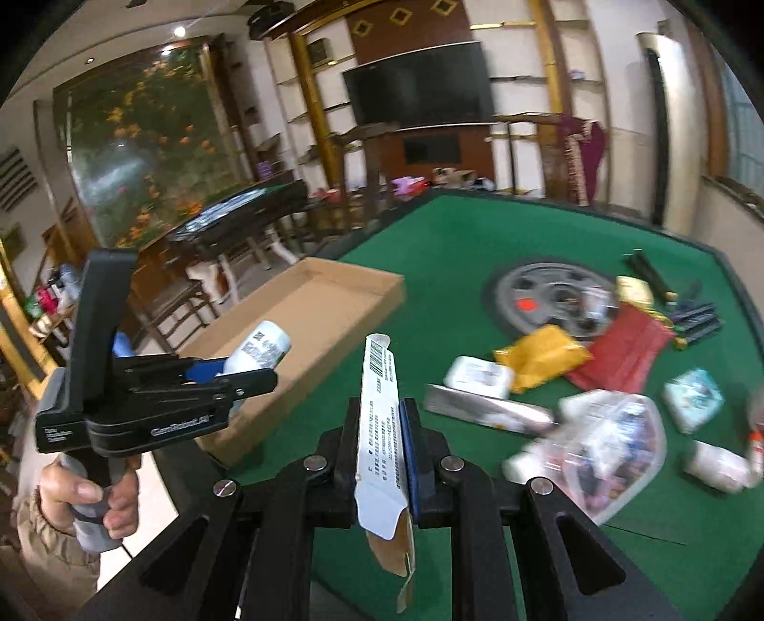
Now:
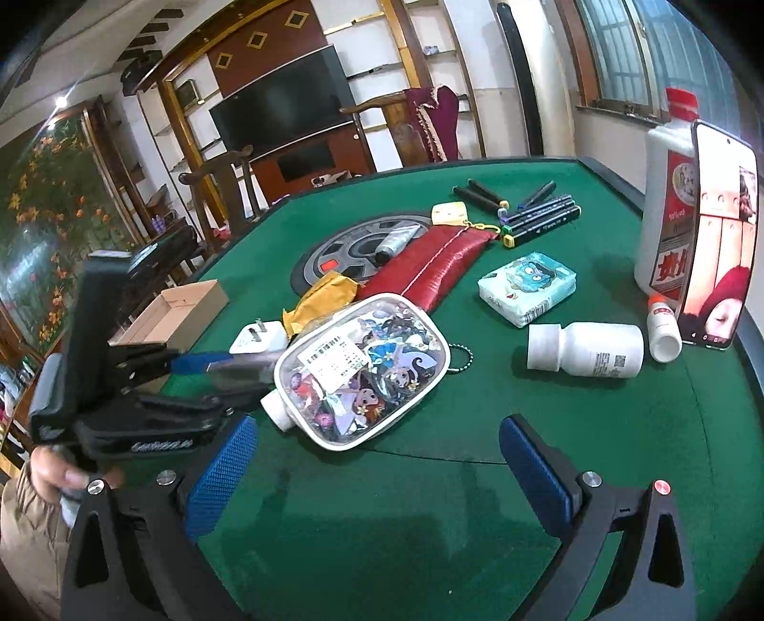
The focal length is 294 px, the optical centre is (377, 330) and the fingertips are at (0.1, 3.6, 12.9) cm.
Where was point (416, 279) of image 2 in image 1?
[630, 368]
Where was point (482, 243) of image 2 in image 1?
[666, 341]
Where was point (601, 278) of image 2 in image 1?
[731, 404]
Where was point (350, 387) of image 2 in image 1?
[613, 476]
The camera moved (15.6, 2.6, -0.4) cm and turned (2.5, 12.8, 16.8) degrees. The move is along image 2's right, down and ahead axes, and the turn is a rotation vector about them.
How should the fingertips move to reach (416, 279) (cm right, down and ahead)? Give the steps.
Match in image 1: (630, 368)
Lens distortion: too large to triangulate
Depth by eye: about 25.5 cm
Right of the camera = (x - centre x) * depth / focal length = (416 - 377) * 25.5 / 294 = 3.4 cm
Down from the camera = (y - centre y) * depth / focal length = (279 - 330) * 25.5 / 294 = -4.4 cm
From the fingertips = (right, down, depth) - fingertips = (3.4, -4.4, 25.5) - (0.1, 3.6, 12.9) = (3.3, -8.0, 12.6) cm
Would the fingertips close on that exact spot? no
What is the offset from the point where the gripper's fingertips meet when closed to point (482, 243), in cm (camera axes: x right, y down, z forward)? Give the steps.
Match in image 1: (666, 341)
Lens distortion: too large to triangulate
Depth by eye: about 28.1 cm
Right of the camera: about 10.9 cm
Down from the camera: about -9.0 cm
From the fingertips = (right, down, depth) - fingertips = (10.9, -9.0, 28.1) - (0.1, 3.6, 12.9) = (10.8, -12.6, 15.2) cm
Would the fingertips close on that exact spot? no
